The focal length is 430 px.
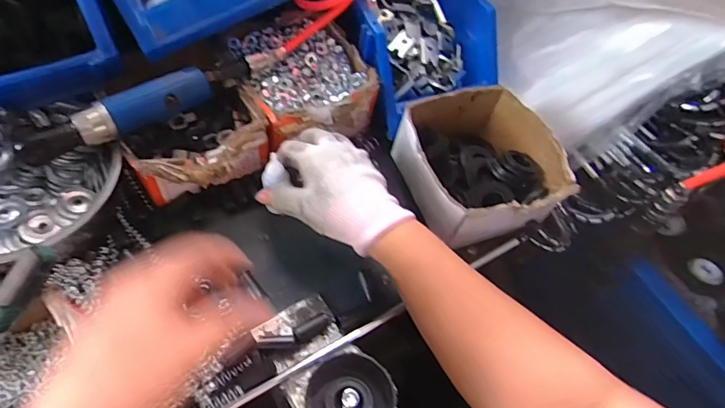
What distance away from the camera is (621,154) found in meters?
0.518

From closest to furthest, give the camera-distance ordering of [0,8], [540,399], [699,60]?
1. [540,399]
2. [0,8]
3. [699,60]

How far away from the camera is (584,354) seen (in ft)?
1.154

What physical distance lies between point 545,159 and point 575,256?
6.77 inches

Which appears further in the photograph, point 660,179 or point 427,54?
point 427,54

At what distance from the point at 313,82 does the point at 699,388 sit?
22.26 inches

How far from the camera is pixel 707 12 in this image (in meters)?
0.436

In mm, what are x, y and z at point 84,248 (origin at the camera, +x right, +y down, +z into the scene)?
(-267, 43, 384)

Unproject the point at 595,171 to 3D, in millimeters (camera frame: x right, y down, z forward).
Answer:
(259, -35, 523)

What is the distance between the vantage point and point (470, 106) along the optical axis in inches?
20.20

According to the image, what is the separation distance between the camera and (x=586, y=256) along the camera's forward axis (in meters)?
0.571

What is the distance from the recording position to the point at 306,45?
0.510 m

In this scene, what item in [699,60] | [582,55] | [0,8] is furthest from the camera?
[582,55]

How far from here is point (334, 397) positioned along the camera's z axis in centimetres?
32.9

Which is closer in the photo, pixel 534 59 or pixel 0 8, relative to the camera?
pixel 0 8

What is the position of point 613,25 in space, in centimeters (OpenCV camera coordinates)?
(26.5, -19.0, 51.0)

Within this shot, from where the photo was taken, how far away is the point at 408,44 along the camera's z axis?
1.749 feet

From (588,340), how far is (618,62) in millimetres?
347

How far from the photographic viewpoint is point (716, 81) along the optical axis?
45.0 centimetres

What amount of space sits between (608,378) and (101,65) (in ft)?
1.656

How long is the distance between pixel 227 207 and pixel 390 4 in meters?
0.324

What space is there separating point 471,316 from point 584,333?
13.79 inches

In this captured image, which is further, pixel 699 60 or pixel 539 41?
pixel 539 41
